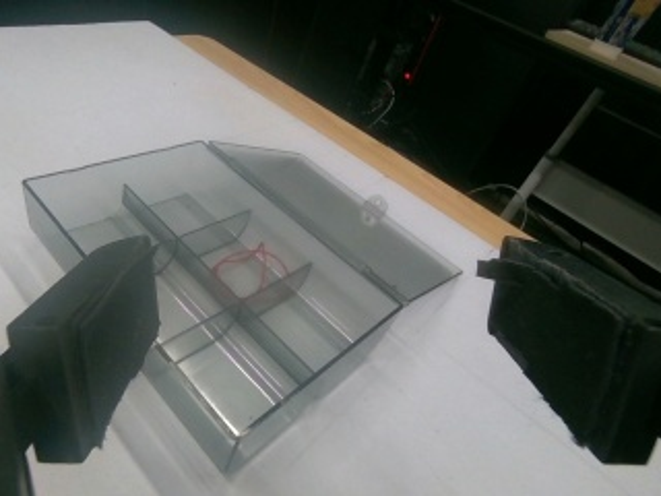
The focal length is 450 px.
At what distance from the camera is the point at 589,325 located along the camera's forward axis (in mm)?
76

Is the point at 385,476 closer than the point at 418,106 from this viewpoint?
Yes

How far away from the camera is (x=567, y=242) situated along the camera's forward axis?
1.818m

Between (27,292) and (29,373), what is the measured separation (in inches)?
8.12

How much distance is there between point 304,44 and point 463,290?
140.5 cm

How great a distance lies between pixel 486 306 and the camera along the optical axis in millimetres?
346

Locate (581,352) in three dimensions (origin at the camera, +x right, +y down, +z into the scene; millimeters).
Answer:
(41, 17, 78)

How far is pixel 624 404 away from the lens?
7.1 cm

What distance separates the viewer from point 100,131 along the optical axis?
14.00 inches

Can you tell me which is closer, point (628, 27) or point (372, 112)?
point (628, 27)

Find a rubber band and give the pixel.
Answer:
(250, 265)

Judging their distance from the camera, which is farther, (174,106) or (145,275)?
(174,106)

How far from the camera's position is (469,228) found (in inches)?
18.17

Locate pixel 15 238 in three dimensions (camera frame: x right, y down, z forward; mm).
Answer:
(-187, -6, 249)

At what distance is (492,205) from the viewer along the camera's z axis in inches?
68.94

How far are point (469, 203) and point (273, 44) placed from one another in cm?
120.0

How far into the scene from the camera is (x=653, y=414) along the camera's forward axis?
2.82 inches

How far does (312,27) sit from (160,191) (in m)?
1.394
